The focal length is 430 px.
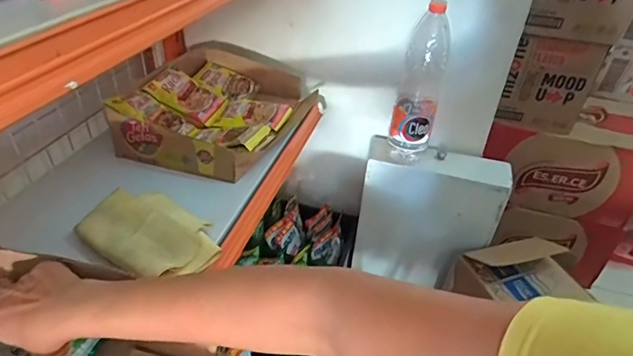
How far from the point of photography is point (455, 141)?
100.3cm

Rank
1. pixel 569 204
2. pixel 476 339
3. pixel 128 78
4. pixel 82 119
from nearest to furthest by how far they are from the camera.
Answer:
pixel 476 339 < pixel 82 119 < pixel 128 78 < pixel 569 204

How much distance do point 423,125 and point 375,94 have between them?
16.0cm

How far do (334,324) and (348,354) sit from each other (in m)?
0.022

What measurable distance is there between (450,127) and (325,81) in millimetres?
310

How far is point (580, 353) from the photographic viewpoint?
0.184 meters

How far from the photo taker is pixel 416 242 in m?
1.060

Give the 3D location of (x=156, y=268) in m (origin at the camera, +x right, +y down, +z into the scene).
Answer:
(-0.196, 0.111, 0.529)

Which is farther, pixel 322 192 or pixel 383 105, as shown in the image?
pixel 322 192

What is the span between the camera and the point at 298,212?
1.191 m

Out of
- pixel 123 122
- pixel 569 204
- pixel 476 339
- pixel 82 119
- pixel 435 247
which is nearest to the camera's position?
pixel 476 339

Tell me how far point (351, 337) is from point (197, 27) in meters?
0.925

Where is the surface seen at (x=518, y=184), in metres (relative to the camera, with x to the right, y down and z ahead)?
(0.548, 0.017, 1.177)

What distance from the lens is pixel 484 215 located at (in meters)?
0.970

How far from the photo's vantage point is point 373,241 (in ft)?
3.593

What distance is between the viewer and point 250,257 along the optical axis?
985mm

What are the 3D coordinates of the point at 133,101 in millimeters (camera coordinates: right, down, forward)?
(-329, -138, 779)

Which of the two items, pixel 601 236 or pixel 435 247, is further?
pixel 601 236

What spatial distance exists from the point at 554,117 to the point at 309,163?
0.628 metres

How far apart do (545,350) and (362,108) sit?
2.866 feet

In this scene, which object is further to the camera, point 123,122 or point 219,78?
point 219,78

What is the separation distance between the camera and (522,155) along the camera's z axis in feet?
3.644

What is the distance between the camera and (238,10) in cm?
100.1
